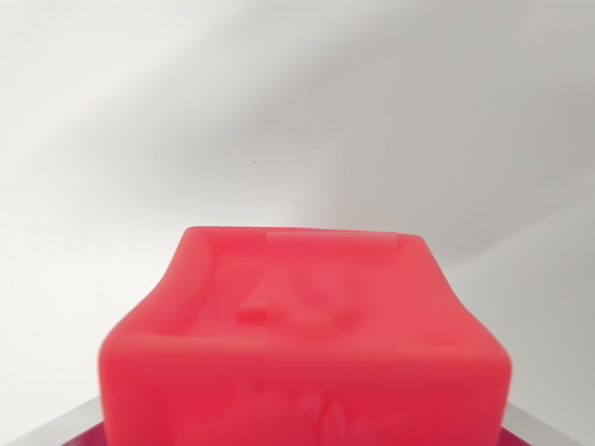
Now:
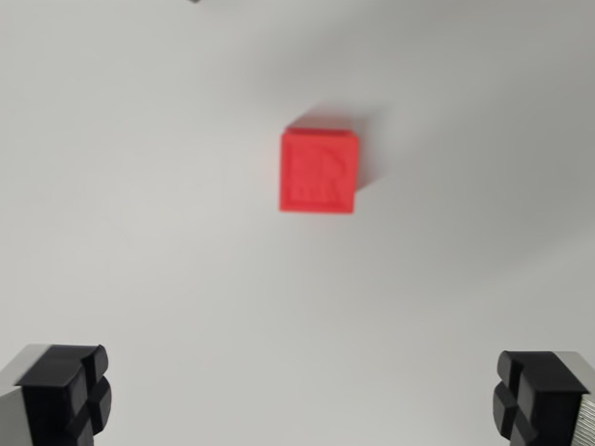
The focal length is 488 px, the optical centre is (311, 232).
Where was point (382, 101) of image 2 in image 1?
[452, 119]
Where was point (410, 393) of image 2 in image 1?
out of view
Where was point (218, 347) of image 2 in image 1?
out of view
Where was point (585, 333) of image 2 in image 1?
out of view
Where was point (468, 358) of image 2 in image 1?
out of view
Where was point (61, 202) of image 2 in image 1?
out of view
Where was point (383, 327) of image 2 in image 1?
out of view
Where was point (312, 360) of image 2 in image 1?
out of view
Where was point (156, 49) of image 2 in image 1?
out of view
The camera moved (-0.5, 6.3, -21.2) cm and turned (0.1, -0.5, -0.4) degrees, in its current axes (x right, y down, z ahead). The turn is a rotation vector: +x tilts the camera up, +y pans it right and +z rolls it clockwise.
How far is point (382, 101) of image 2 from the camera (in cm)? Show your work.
Match in image 1: (452, 119)
Lens distortion: small
Corrected for the turn = (452, 119) rotated by (-0.1, 0.5, 0.4) degrees = (457, 121)
Parallax in x = 457 − 382 = 75 px
Pixels from centre = 457 − 311 = 146 px
Depth = (focal length × move right − pixels from centre × move ahead) / parallax = (488 × (-0.5) − 146 × (-21.2)) / 75 = (-244 − (-3095.2)) / 75 = 2851.2 / 75 = 38.0 cm
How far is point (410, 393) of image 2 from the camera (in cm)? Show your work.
Match in image 1: out of view, so can't triangulate
Depth ≈ 45.2 cm
